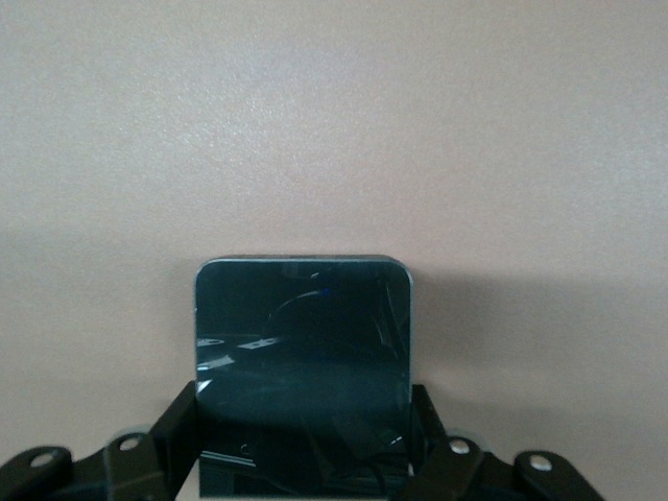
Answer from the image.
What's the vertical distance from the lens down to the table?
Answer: 154 mm
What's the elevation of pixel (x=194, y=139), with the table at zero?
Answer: 0 mm
